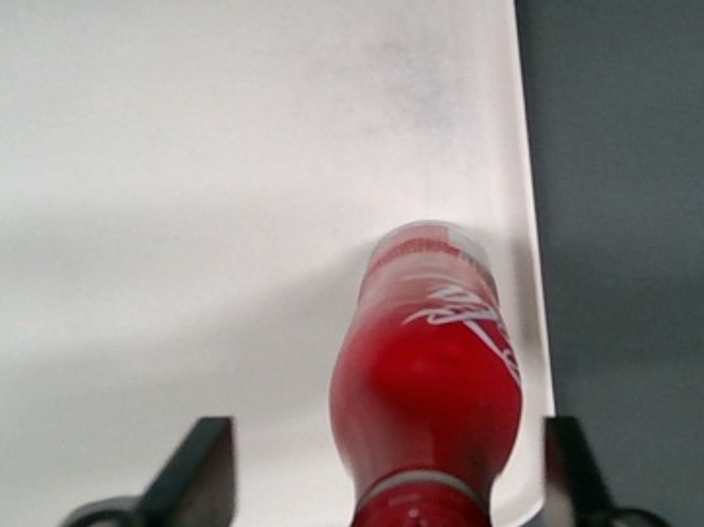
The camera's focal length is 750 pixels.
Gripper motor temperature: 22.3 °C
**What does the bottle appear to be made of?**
The bottle appears to be made of plastic.

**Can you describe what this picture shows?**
A red bottle with white script lettering is near the edge of a white tray on a dark grey surface, with two dark gripper fingers at the bottom of the view.

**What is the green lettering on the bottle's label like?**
The lettering is white, not green.

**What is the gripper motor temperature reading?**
The gripper motor temperature is 22.3 °C.

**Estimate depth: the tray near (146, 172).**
Around 30.1 centimeters.

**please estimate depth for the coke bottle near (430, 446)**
16.0 centimeters from the camera.

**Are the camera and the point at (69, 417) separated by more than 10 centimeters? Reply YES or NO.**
YES

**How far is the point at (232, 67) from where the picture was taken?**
The camera is 28.6 centimeters from the point at (232, 67).

